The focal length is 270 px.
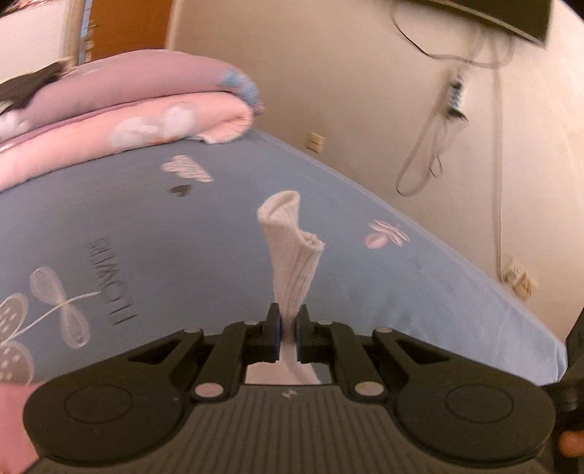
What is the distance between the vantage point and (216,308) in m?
0.277

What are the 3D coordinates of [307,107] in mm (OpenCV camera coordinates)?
(96, -691, 1246)

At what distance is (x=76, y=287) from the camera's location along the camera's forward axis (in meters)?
0.241

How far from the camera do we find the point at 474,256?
35.85 inches

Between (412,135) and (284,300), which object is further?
(412,135)

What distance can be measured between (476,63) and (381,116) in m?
0.477

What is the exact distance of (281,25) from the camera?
113.2 centimetres

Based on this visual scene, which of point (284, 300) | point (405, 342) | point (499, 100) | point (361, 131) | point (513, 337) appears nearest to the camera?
point (405, 342)

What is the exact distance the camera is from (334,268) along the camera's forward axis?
368 millimetres

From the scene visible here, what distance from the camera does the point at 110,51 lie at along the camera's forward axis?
1513 mm

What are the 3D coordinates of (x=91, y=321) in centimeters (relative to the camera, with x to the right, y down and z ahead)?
(-20.3, 7.9, 22.0)

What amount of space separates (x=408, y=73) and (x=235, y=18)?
1.276 m

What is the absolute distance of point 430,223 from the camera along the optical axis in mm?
1006

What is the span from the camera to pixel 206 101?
0.561 m

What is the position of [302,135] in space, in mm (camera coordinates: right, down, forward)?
(72, -571, 1339)

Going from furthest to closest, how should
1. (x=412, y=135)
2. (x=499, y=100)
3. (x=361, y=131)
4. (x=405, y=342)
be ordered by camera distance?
1. (x=361, y=131)
2. (x=412, y=135)
3. (x=499, y=100)
4. (x=405, y=342)

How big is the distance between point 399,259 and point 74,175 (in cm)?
61.9

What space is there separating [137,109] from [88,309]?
44.7 centimetres

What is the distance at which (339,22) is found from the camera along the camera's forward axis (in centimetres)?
91.8

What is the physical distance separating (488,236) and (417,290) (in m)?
0.759

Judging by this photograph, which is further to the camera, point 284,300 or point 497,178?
point 497,178

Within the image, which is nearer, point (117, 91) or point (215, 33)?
point (117, 91)
